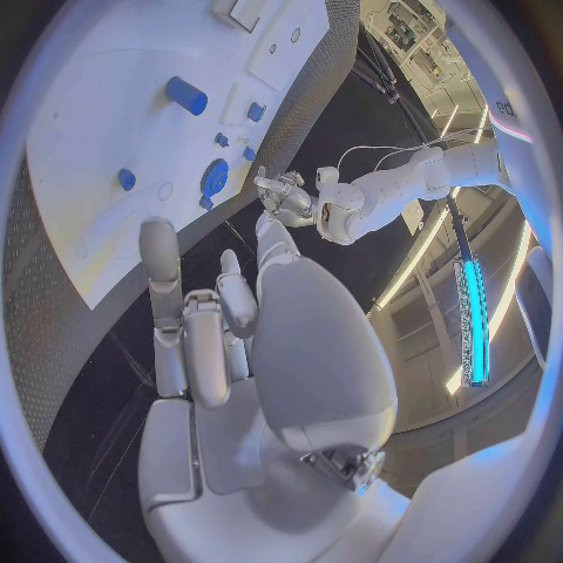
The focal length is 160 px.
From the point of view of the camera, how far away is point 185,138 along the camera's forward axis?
140 mm

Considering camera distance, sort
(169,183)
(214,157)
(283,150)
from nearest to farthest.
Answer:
1. (169,183)
2. (214,157)
3. (283,150)

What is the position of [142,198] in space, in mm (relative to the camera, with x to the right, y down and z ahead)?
(-156, -77, 135)

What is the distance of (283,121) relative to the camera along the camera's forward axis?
328 mm

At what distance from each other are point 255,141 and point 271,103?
7.8 centimetres

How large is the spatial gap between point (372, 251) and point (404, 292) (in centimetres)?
189.0

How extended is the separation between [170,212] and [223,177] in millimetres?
105

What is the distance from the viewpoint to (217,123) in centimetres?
16.8

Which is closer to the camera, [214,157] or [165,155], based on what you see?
[165,155]

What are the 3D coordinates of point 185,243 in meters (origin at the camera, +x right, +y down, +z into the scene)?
(-0.203, -0.069, 0.319)

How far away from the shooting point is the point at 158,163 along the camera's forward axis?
0.13 metres

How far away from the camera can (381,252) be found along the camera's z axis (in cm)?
98.5

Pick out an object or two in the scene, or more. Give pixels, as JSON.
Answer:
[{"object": "board", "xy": [106, 199]}]

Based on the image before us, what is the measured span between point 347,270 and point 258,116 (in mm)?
1009

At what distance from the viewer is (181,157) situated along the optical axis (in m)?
0.15

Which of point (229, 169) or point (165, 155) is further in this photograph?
point (229, 169)

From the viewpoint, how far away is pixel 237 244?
1.10m

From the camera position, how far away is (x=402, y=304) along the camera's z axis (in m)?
2.09
